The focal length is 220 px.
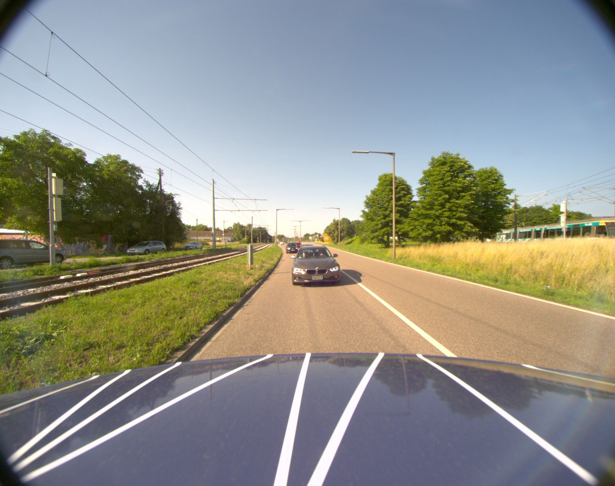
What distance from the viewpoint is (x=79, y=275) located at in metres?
10.3

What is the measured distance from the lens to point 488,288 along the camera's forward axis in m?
7.13

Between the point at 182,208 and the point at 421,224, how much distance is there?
34.0 m

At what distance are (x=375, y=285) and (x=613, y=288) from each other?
6.01 metres

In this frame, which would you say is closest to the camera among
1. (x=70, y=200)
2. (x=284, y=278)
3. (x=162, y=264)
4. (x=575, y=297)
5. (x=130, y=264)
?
(x=575, y=297)

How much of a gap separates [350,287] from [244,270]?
5.68 metres

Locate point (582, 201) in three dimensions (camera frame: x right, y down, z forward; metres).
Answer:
(34.11, -5.46, 26.94)

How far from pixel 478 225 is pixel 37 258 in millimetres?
38654

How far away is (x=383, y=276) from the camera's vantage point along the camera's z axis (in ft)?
33.1

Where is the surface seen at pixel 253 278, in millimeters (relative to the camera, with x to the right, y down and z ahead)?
(-2359, 1401, 9196)

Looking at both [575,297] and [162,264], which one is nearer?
[575,297]

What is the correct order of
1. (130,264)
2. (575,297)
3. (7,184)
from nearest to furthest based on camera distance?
(575,297), (130,264), (7,184)

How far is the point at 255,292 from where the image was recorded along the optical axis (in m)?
7.56

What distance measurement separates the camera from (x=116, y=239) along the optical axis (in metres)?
26.0

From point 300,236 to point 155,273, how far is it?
6695 centimetres

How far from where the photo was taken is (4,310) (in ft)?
16.3

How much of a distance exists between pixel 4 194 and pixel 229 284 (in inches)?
1094

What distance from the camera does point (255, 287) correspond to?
7.72 metres

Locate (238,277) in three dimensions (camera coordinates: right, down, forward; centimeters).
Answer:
(-284, 128, 874)

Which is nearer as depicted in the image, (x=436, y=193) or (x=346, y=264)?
(x=346, y=264)

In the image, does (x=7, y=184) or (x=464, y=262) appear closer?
(x=464, y=262)

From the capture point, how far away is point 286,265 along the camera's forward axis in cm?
1653

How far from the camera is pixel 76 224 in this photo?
75.7 feet
